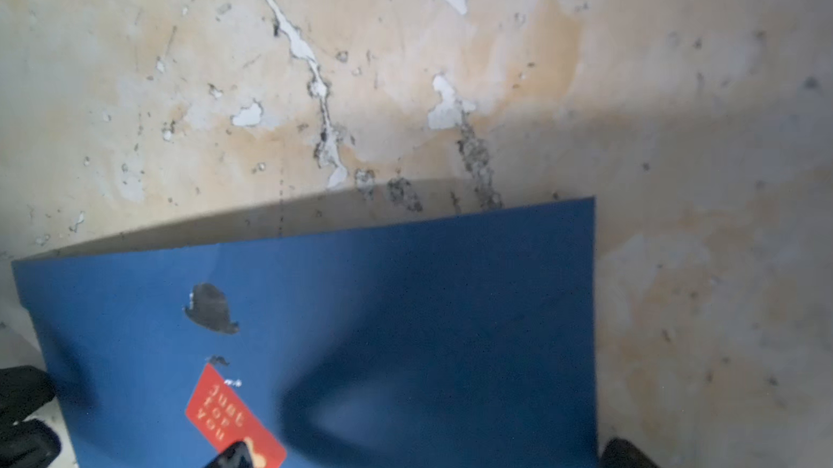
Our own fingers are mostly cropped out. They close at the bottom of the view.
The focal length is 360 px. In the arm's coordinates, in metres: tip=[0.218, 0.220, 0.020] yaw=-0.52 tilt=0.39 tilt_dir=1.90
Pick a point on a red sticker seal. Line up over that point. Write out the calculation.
Red sticker seal: pixel (219, 414)
Where the gripper would land: (423, 443)
Gap right in the image ≈ -0.073 m
Gap up in the image ≈ -0.006 m (as if seen from straight overhead; perspective puts the point's pixel above the landing spot)
Image right, in the arm's axes = (cos(yaw), sin(yaw)) = (cos(-0.52), sin(-0.52)) = (0.868, -0.497)
Image up, in the arm's axes = (-sin(yaw), cos(yaw)) = (0.497, 0.868)
Move = gap right × image right + gap up × image up = -0.073 × (0.868, -0.497) + (-0.006) × (0.497, 0.868) = (-0.066, 0.031) m
Target = tip + move = (0.218, 0.220) + (-0.066, 0.031) = (0.152, 0.251) m
Distance to move = √((-0.066)² + 0.031²) = 0.073 m
Already lined up (within 0.02 m)? 0.073 ≥ 0.02, so no
